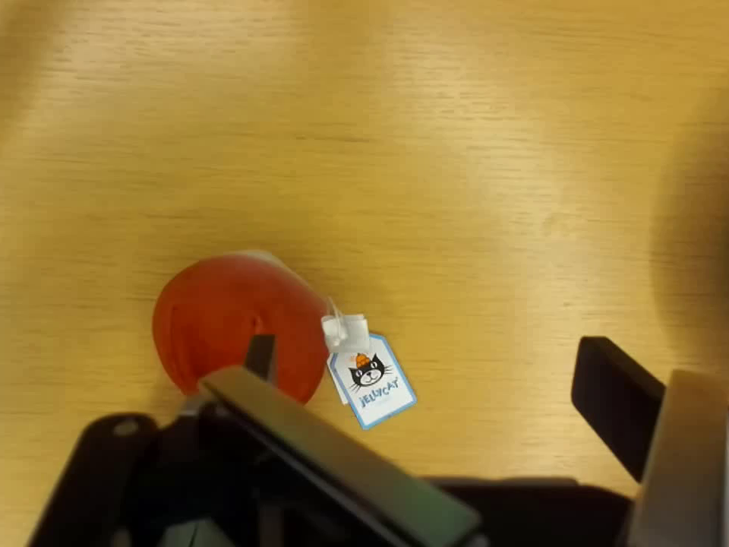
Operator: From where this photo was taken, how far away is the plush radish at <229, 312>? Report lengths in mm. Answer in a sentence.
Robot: The plush radish at <229, 312> lies at roughly 227mm from the camera.
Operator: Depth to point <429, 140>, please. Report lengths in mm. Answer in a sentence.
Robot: The distance from the camera to point <429, 140> is 299mm.
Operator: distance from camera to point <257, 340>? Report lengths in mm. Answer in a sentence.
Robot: Point <257, 340> lies at roughly 147mm from the camera.
